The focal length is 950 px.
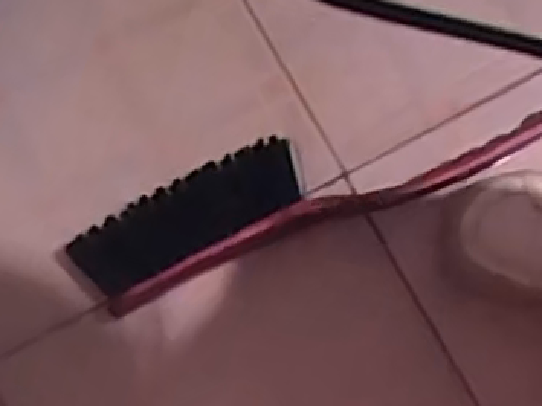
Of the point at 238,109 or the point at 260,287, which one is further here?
the point at 238,109

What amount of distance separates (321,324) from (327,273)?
36 mm

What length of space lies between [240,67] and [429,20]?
49.9cm

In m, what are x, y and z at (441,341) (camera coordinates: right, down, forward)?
(0.124, 0.100, 0.684)

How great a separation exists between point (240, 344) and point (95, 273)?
0.388 ft

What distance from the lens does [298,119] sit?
2.494 ft

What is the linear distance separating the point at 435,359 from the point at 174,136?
268 millimetres

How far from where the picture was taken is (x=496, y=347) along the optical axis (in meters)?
0.68

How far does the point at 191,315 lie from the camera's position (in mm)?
678

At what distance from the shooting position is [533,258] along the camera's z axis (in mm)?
643

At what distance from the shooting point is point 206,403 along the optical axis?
670mm

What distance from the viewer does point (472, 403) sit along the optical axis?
2.208 feet

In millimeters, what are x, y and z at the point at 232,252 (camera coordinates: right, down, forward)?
(-27, 35, 676)

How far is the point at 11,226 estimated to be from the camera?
727mm

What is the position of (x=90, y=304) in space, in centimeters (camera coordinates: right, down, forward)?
(-13.2, 7.4, 70.1)

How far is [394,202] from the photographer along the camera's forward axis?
692mm

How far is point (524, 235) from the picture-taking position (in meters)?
0.65

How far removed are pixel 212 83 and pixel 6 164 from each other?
17.6cm

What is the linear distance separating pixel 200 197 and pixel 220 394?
14.1cm

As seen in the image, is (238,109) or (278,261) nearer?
(278,261)

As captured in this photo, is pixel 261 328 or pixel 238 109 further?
pixel 238 109
